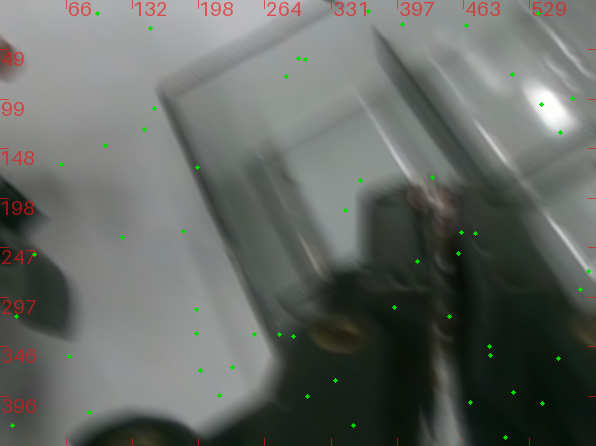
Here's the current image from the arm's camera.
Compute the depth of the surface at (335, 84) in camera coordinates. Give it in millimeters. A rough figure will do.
187mm.

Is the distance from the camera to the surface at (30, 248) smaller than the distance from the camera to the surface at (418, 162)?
Yes.

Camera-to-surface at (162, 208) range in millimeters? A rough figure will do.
205mm.

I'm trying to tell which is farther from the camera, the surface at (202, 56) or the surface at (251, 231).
The surface at (202, 56).

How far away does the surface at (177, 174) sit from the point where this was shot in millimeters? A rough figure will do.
208mm.

